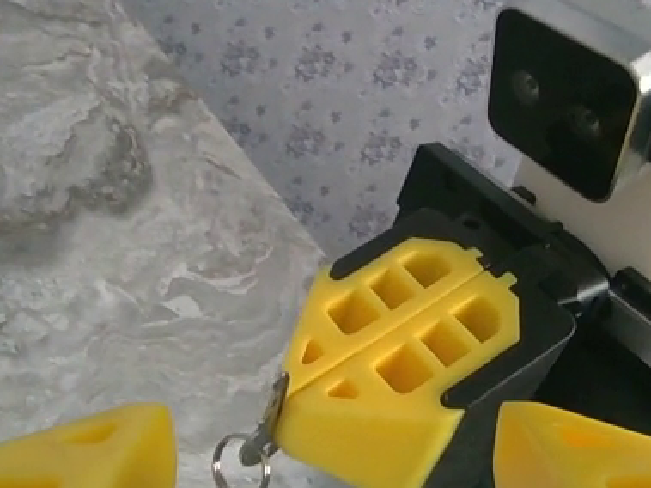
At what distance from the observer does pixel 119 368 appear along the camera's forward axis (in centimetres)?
43.3

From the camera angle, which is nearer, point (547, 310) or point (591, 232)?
point (547, 310)

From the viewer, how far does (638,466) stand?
73 millimetres

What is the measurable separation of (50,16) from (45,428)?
14.10 inches

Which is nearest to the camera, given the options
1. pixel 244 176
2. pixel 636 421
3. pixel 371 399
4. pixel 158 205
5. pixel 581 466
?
pixel 581 466

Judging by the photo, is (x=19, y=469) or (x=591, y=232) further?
(x=591, y=232)

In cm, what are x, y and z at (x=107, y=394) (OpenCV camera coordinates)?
(-13.2, 9.0, 41.6)

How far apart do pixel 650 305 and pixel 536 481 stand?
0.114 meters

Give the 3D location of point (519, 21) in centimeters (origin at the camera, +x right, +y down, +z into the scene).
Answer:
(4.6, -5.2, 15.4)

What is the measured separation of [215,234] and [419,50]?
0.938 ft

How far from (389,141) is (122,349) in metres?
0.392

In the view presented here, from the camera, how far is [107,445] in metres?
0.078

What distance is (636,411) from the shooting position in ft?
0.590

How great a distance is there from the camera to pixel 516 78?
6.52 inches

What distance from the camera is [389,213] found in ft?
2.496

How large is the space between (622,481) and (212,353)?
0.454 metres

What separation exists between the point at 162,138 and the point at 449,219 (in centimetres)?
45.7

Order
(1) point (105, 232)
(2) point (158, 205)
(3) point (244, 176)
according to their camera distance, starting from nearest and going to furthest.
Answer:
(1) point (105, 232)
(2) point (158, 205)
(3) point (244, 176)

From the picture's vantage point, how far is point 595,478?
2.77 inches

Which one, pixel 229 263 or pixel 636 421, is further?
pixel 229 263

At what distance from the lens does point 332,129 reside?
29.11 inches

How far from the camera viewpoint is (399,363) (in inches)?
6.32

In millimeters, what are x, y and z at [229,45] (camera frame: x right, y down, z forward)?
(-107, -221, 734)
